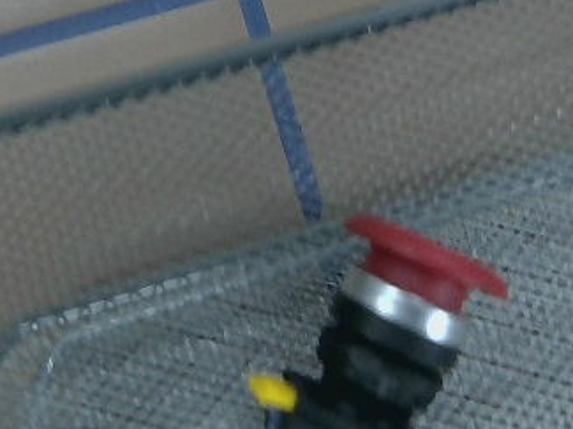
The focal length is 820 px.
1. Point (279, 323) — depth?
347 mm
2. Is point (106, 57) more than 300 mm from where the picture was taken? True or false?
True
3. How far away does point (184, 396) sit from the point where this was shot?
339 mm
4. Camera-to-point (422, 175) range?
364 mm
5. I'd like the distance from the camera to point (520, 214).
357 mm
